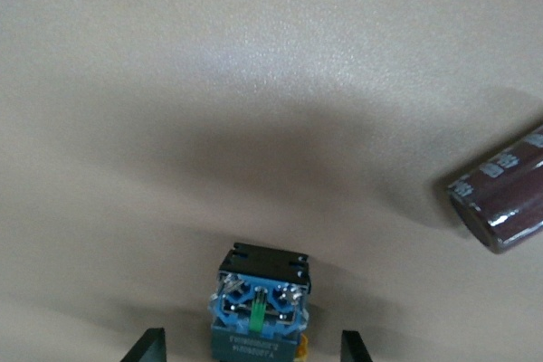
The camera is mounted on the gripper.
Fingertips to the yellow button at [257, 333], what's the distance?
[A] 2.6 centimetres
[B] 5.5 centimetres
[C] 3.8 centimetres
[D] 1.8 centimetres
C

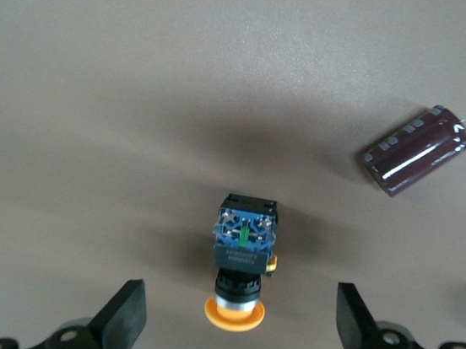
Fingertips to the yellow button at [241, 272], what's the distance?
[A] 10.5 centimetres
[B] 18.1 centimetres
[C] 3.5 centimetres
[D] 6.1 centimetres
C

